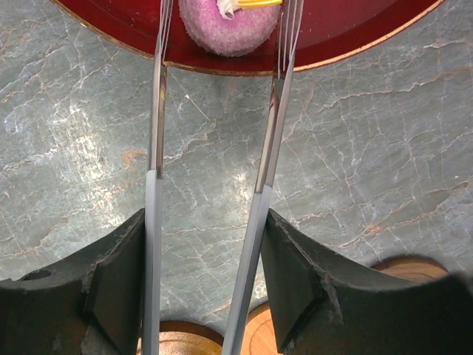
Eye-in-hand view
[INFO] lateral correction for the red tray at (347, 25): Right by 8cm.
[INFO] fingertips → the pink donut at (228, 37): 9cm.
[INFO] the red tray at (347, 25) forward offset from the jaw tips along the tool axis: 10cm.
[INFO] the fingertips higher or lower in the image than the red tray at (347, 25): Lower.
